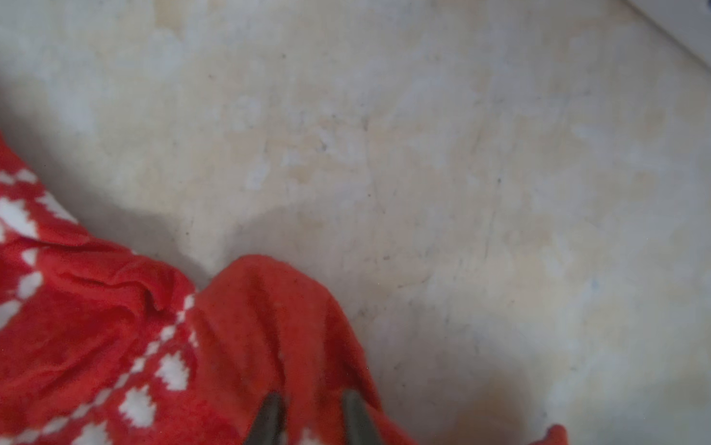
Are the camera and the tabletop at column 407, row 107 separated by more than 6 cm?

yes

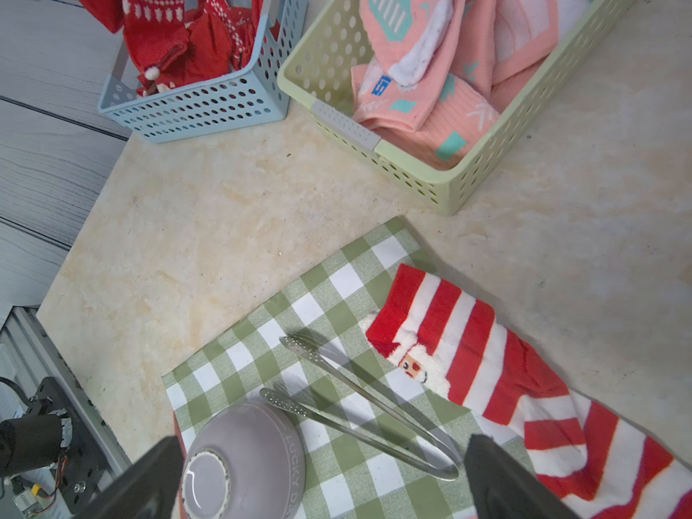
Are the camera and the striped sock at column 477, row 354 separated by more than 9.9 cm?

yes

